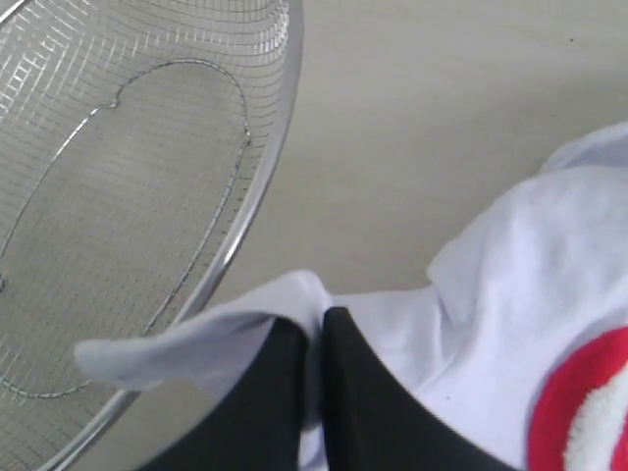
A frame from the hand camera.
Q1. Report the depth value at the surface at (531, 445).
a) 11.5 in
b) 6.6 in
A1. b

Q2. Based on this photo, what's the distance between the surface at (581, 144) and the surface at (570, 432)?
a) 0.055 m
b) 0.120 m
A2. b

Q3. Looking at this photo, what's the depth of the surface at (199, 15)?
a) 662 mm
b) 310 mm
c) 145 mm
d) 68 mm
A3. b

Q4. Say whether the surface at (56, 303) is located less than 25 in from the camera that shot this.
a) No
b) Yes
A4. b

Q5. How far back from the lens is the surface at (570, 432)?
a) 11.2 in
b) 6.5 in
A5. b

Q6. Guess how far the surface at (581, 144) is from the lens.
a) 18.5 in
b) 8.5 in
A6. b

